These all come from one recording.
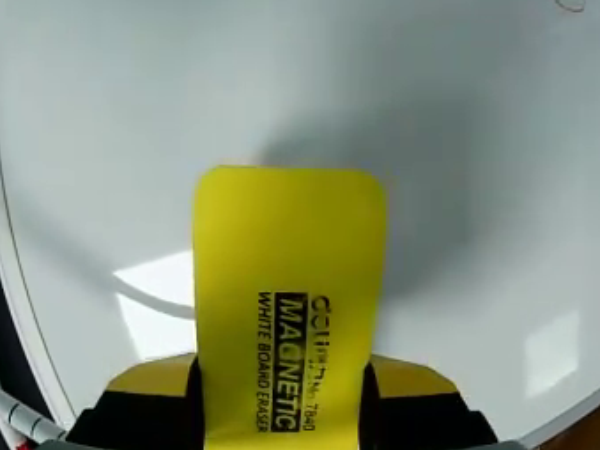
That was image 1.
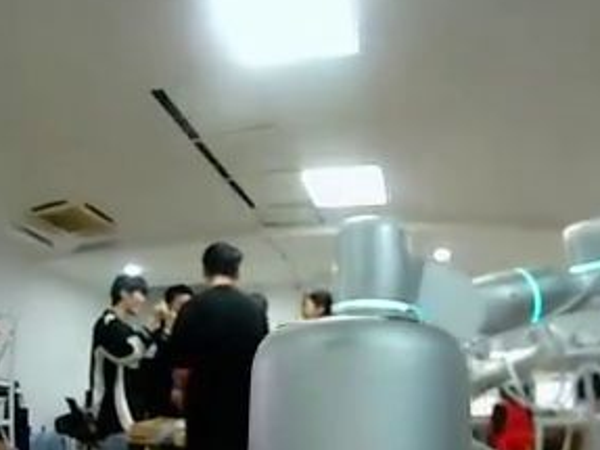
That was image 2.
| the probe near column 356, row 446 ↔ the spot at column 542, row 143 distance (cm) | 315.3 |
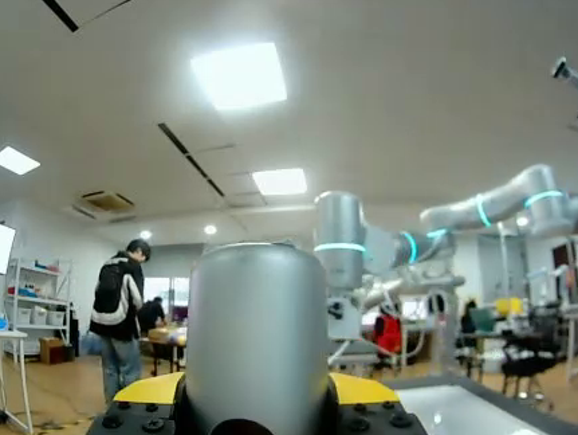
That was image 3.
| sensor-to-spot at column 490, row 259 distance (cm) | 466.9 |
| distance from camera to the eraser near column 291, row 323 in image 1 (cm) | 9.0 |
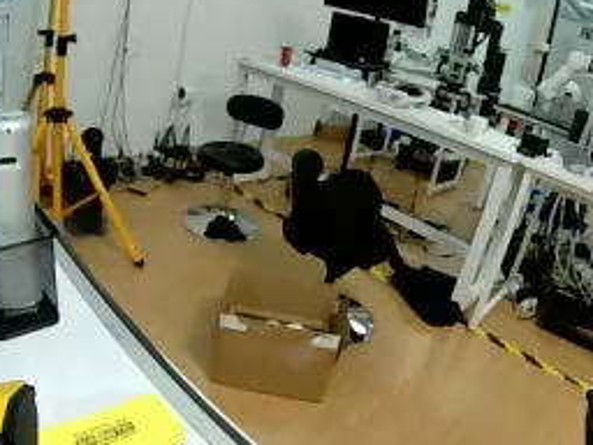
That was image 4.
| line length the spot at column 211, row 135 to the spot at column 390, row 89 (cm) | 153.0 |
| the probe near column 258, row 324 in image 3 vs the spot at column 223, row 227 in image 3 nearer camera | probe near column 258, row 324 in image 3 |
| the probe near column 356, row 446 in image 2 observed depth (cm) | 6.9 |
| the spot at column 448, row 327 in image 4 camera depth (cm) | 192.0 |
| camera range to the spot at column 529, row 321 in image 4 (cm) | 204.7 |
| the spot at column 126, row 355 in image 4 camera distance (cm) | 41.2 |
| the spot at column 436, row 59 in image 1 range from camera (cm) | 15.2 |
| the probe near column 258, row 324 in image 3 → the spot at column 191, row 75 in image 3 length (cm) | 226.5 |
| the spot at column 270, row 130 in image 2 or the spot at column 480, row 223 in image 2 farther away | spot at column 480, row 223 in image 2 |
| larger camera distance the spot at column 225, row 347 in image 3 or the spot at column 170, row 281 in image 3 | spot at column 170, row 281 in image 3 |
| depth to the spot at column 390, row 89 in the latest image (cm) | 210.8 |
